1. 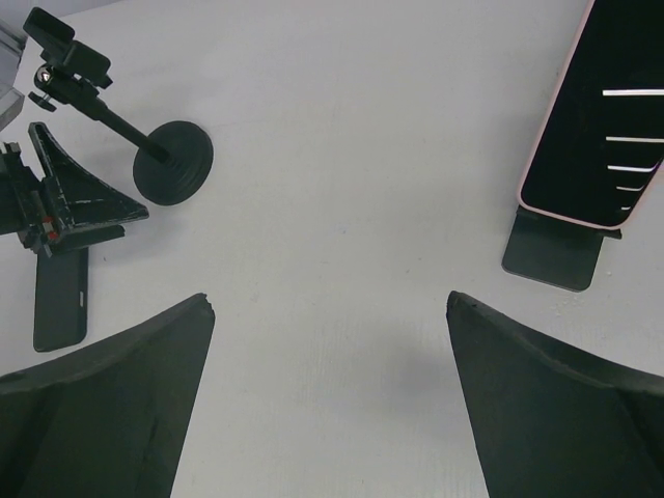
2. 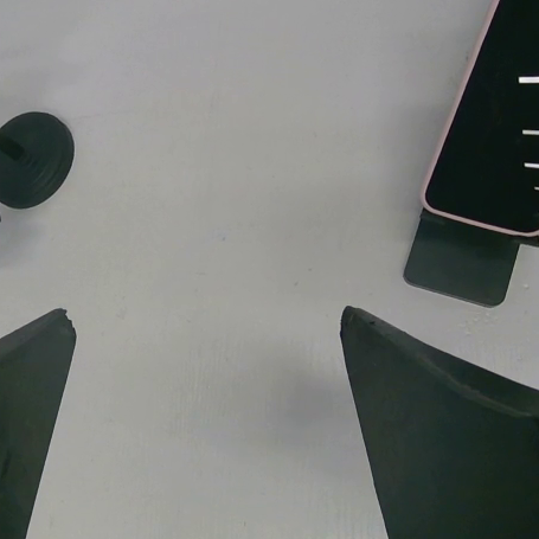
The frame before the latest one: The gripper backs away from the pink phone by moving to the left.
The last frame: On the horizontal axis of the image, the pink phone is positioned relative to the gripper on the right.
